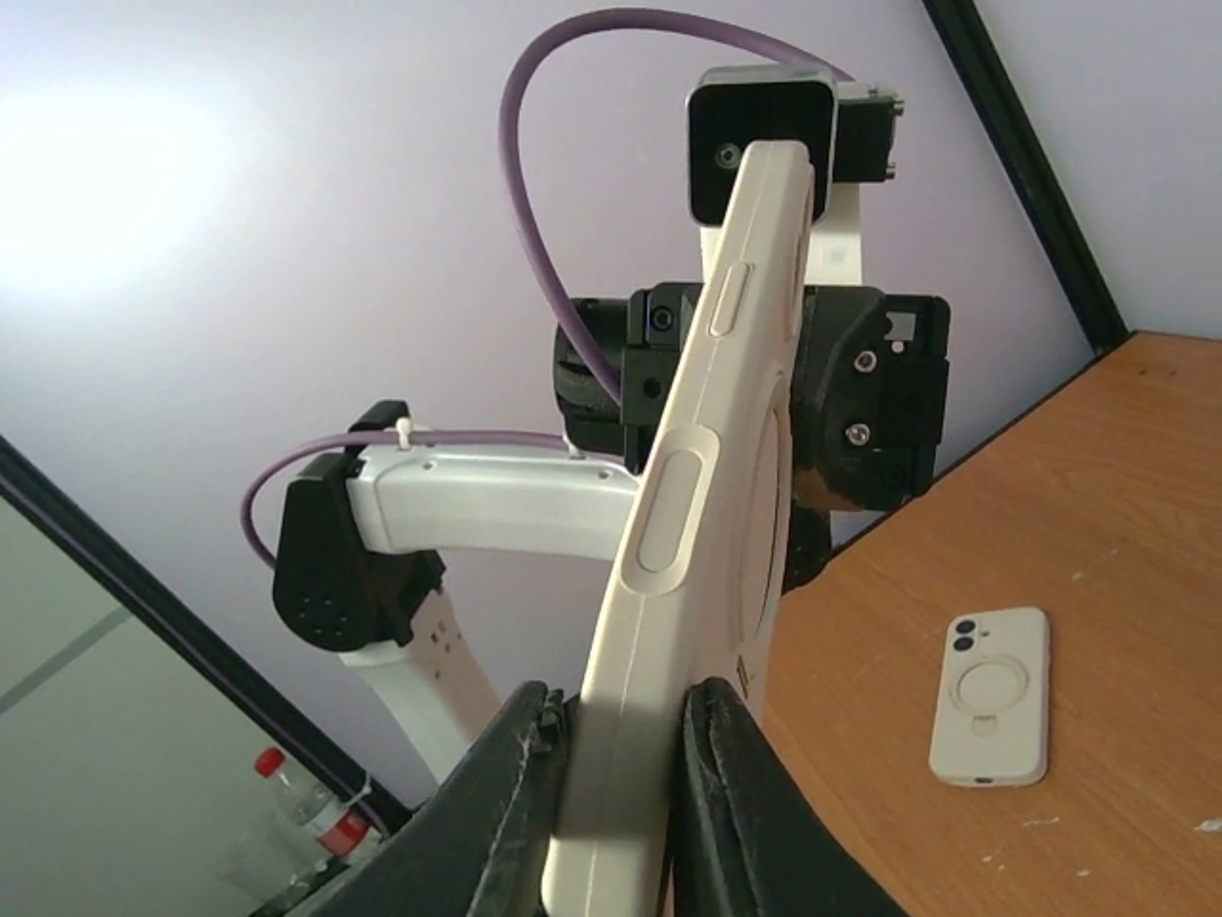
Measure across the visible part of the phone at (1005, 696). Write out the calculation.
True size ≈ 7.4 cm
Endpoints: (937, 695), (1046, 698)
Apparent size = √((1046 − 937)² + (698 − 695)²) = 109 px
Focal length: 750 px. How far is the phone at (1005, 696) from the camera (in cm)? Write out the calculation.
Depth = focal length × true size ÷ apparent size = 750 × 7.4 ÷ 109 = 50.9 cm
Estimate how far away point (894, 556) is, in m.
0.740
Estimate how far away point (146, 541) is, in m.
0.771
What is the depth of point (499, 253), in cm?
74.5
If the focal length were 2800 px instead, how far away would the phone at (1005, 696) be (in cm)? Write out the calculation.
Depth = focal length × true size ÷ apparent size = 2800 × 7.4 ÷ 109 = 190.1 cm
